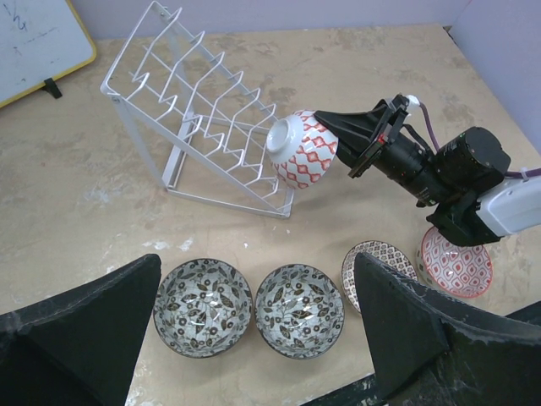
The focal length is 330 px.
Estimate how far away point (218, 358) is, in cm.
42.2
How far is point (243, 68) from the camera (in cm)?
66.5
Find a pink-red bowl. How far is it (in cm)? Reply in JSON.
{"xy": [459, 271], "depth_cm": 49.9}
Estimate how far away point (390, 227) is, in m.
0.561
